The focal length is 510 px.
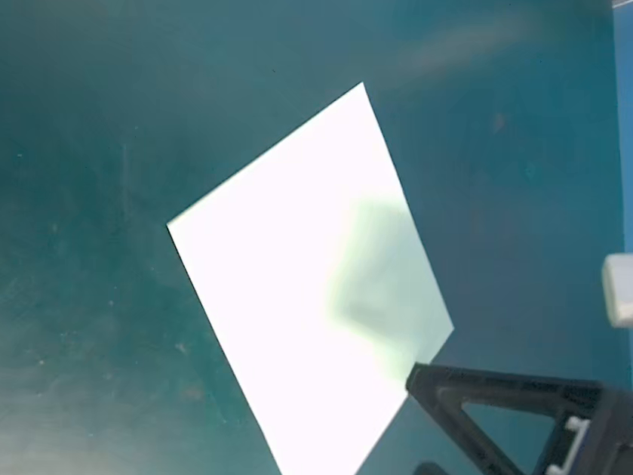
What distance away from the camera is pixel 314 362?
1.108 feet

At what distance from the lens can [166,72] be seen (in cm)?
25.3

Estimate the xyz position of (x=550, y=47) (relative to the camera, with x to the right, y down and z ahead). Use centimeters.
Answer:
(23.5, -19.2, 63.2)

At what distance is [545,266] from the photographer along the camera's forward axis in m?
0.595

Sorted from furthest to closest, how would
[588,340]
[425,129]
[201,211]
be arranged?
[588,340], [425,129], [201,211]

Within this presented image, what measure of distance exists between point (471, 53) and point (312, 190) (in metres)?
0.249

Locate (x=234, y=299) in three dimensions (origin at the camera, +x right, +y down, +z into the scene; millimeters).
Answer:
(-47, 33, 288)

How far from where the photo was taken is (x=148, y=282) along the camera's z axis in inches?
9.64

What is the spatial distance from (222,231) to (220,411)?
0.090 metres

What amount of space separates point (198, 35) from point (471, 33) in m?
0.311

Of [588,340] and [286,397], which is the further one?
[588,340]

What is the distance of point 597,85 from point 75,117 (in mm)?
680

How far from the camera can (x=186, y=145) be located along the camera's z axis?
264 mm

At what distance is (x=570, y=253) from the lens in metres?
0.643

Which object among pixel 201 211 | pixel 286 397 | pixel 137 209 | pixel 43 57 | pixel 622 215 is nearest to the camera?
pixel 43 57

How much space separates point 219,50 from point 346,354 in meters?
0.200

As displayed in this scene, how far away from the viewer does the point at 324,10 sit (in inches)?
13.92

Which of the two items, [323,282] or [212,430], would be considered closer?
[212,430]

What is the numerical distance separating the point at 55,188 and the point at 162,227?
0.061m

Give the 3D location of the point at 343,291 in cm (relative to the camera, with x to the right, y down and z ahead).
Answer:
(1.3, 3.3, 36.1)

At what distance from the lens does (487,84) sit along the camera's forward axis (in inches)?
20.64

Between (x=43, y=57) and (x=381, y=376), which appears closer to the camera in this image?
(x=43, y=57)

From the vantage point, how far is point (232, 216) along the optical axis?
0.288 meters
